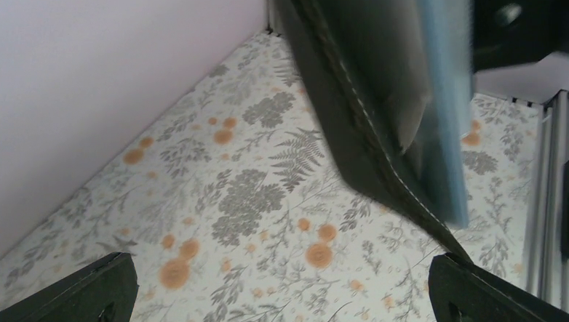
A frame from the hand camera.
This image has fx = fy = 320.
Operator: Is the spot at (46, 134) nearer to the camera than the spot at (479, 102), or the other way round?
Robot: The spot at (46, 134)
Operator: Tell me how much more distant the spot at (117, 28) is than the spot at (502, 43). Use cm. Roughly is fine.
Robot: ~40 cm
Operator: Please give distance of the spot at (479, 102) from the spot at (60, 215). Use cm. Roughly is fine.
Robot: ~86 cm
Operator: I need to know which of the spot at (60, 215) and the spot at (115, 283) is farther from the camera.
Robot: The spot at (60, 215)
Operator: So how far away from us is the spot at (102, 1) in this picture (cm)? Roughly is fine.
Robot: ~48 cm
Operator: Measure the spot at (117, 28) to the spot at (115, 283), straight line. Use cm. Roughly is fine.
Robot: ~56 cm
